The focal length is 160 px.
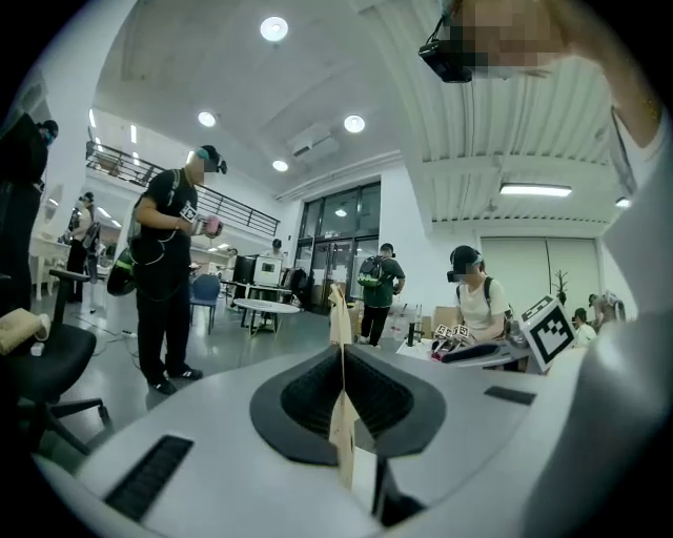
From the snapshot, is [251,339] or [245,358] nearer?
[245,358]

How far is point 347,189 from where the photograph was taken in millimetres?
5108

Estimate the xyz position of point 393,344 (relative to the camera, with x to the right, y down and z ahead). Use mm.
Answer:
(989, 1339, 2579)

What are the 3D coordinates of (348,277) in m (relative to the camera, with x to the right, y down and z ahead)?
(0.306, 0.264, 4.544)

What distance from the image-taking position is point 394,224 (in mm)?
3739

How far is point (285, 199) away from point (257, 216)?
143.4 centimetres

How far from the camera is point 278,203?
20.431 feet

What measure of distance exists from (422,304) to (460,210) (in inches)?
81.18

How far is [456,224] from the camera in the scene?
2.95m

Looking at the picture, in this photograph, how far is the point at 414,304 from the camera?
2879 mm

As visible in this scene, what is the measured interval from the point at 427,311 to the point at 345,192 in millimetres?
4469

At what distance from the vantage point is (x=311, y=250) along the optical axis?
5.40 m

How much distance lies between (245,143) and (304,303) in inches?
228.00

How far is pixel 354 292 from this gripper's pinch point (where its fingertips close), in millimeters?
4329

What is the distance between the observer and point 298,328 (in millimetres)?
2910

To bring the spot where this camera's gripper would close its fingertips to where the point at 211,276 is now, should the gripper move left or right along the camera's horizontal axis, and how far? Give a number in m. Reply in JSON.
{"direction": "left", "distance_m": 1.921}

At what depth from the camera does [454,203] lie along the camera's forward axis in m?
2.38

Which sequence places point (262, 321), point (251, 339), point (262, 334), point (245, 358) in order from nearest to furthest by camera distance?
point (245, 358) < point (251, 339) < point (262, 334) < point (262, 321)

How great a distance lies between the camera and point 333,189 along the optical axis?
5112mm

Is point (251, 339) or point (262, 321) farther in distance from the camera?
point (262, 321)

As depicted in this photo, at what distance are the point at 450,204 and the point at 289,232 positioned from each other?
5104mm

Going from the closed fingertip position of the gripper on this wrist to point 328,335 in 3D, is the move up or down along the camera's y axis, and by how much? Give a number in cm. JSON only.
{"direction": "down", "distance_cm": 116.1}

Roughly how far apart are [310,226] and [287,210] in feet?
4.48

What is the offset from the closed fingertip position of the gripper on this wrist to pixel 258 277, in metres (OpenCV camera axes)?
(-1.229, 0.087, 2.174)

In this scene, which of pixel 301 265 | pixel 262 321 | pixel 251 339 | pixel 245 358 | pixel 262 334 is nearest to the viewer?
pixel 245 358

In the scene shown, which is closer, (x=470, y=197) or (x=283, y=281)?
(x=470, y=197)

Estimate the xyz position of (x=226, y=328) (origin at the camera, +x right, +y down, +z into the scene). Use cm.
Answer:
(-173.5, 93.3, 210.2)
